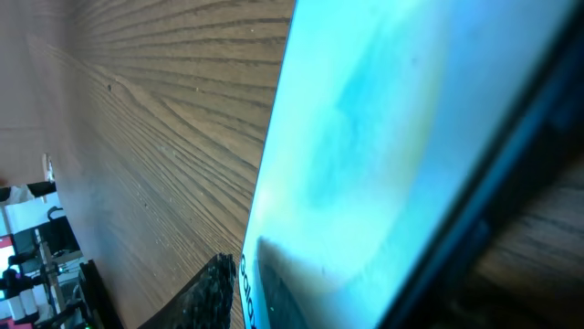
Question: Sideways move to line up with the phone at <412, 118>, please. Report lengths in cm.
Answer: right 2.9 centimetres

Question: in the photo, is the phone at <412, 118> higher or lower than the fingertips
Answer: higher

